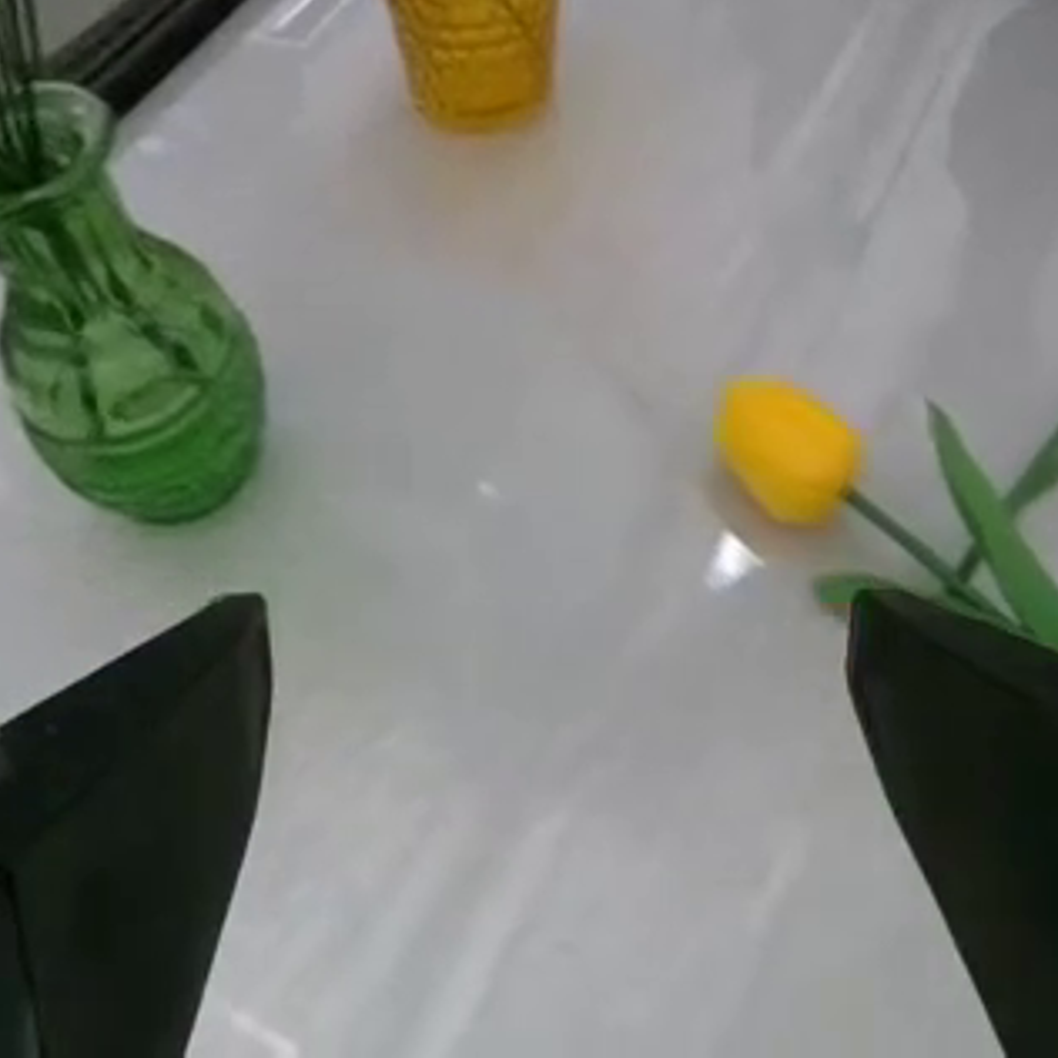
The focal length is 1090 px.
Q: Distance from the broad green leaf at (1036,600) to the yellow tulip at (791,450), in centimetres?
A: The distance is about 7.6 cm.
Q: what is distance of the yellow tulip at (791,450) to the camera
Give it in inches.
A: It's about 12.3 in away.
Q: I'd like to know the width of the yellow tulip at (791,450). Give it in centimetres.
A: About 3.3 cm, judging by the image.
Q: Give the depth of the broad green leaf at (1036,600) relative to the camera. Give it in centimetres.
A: Approximately 29.2 cm.
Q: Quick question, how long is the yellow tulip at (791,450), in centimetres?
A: About 4.7 cm, I think.
